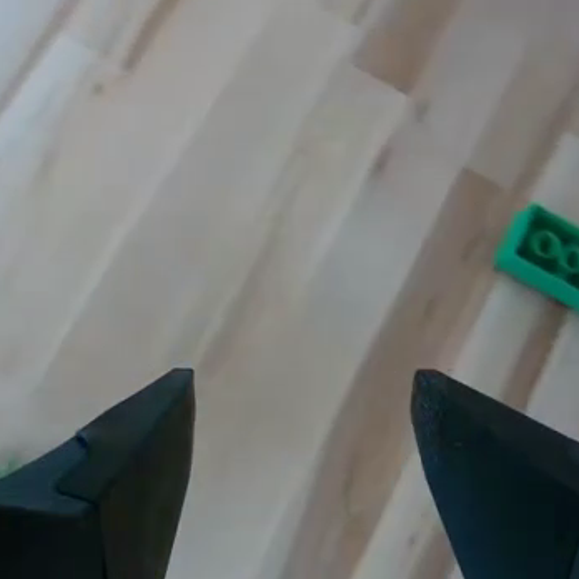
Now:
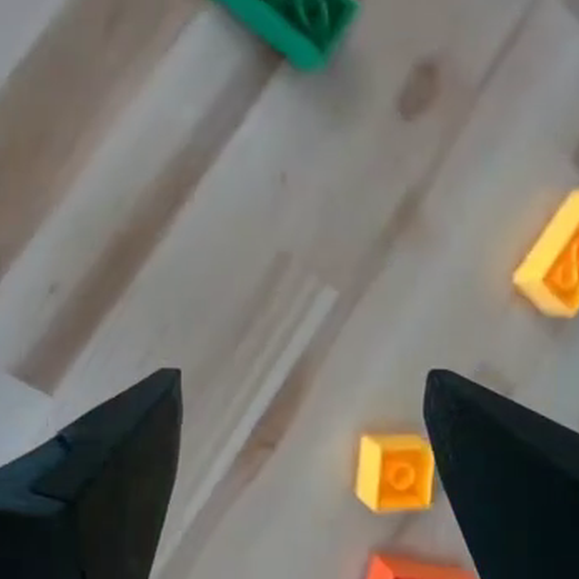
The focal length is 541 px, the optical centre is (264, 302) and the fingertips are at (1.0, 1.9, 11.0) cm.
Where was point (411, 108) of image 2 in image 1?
out of view
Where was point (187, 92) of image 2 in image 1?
[495, 353]
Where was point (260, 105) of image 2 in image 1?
[557, 349]
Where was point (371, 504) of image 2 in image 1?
out of view
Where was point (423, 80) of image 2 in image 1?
out of view
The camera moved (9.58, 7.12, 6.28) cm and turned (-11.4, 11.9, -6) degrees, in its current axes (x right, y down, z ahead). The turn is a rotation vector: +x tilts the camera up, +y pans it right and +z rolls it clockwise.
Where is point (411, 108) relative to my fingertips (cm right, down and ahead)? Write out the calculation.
Match in image 1: out of view, so can't triangulate
Estimated depth ≈ 27.4 cm
Right of the camera = (x − centre x) × depth ÷ focal length = (411 − 264) × 27.4 ÷ 541 = 7.4 cm
Down from the camera = (y − centre y) × depth ÷ focal length = (108 − 302) × 27.4 ÷ 541 = -9.8 cm
Offset = (right, down, depth) − fingertips = (7.4, -9.8, 27.4) − (1.0, 1.9, 11.0) = (6.4, -11.7, 16.4) cm
Would closing now pinch that exact spot? no
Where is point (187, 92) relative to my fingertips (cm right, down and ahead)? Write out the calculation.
Match in image 1: (495, 353)
Lens distortion: small
With the camera's turn undone = (495, 353) rotated by (11.4, -11.9, 6) degrees = (370, 262)
Parallax in x = 370 − 187 = 183 px
Pixels from centre = 370 − 264 = 106 px
Depth = (focal length × move right − pixels from centre × move ahead) ÷ parallax = (541 × 9.58 − 106 × 6.28) ÷ 183 = (5182.78 − 665.68) ÷ 183 = 4517.1 ÷ 183 = 24.7 cm
Right of the camera = (x − centre x) × depth ÷ focal length = (187 − 264) × 24.7 ÷ 541 = -3.5 cm
Down from the camera = (y − centre y) × depth ÷ focal length = (92 − 302) × 24.7 ÷ 541 = -9.6 cm
Offset = (right, down, depth) − fingertips = (-3.5, -9.6, 24.7) − (1.0, 1.9, 11.0) = (-4.5, -11.5, 13.7) cm
Would closing now pinch that exact spot? no
